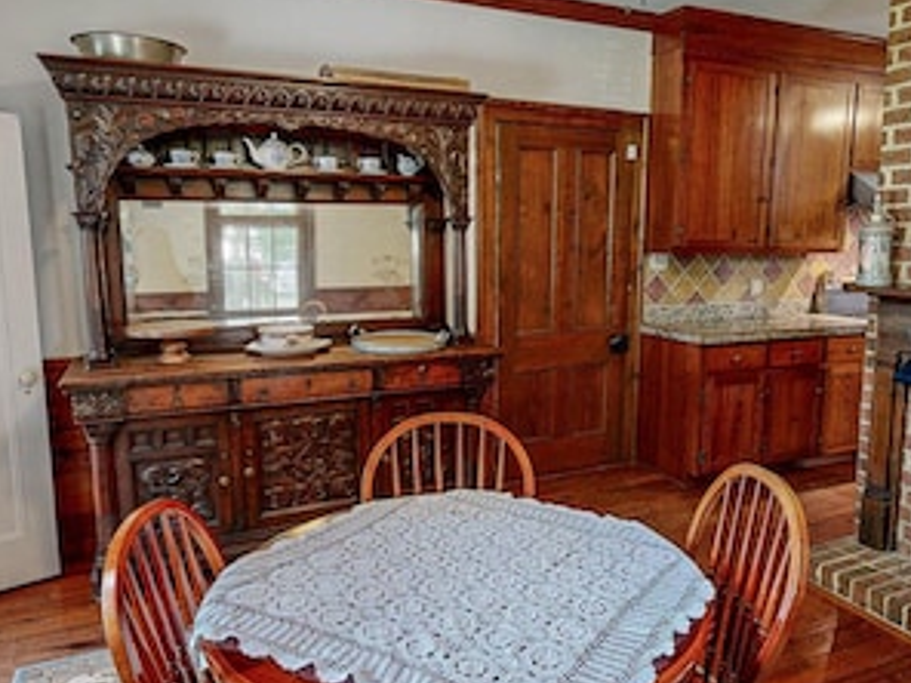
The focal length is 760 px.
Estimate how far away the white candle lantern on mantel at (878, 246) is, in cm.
299.2
